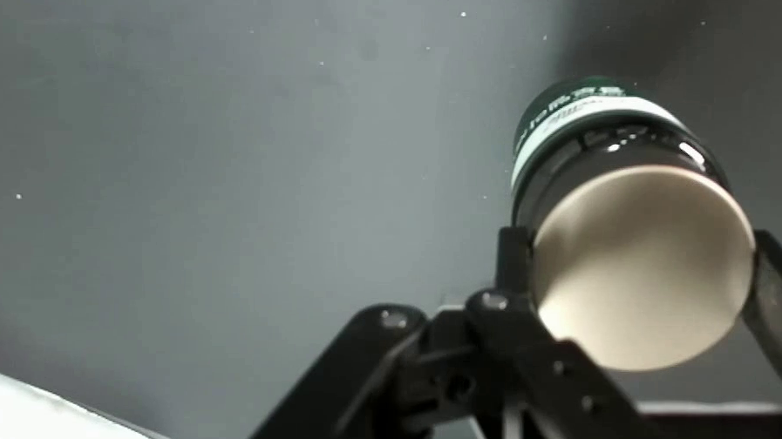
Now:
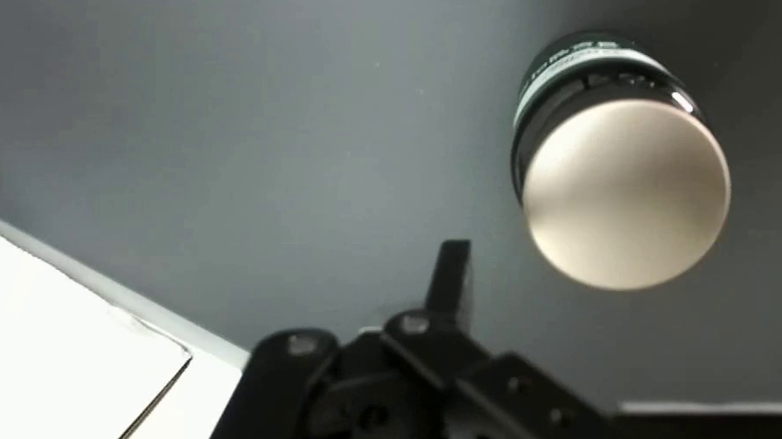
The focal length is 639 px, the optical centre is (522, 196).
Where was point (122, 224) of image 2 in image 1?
[235, 421]
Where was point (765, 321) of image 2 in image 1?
hidden
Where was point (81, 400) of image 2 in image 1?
out of view
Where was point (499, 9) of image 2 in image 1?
[483, 257]
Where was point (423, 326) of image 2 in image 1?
on the gripper
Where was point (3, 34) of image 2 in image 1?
[148, 310]
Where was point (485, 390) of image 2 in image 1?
on the gripper
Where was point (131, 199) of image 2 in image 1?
[240, 405]
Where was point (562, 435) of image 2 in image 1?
on the gripper
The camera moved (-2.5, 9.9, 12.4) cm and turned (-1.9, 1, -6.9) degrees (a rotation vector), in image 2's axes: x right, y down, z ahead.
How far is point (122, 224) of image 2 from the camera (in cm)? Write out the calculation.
In image 1: (235, 421)
Lens distortion: small
Corrected for the turn = (235, 421) rotated by (1.9, -1, 6.9) degrees = (201, 363)
Parallax in y = 363 − 224 = 139 px
Pixels from centre = 363 − 196 = 167 px
Depth = (focal length × move down − pixels from centre × move ahead) ÷ parallax = (639 × 9.9 − 167 × 12.4) ÷ 139 = (6326.1 − 2070.8) ÷ 139 = 4255.3 ÷ 139 = 30.6 cm
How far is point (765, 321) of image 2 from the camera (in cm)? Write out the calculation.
In image 1: hidden, so can't triangulate
Depth ≈ 31.8 cm
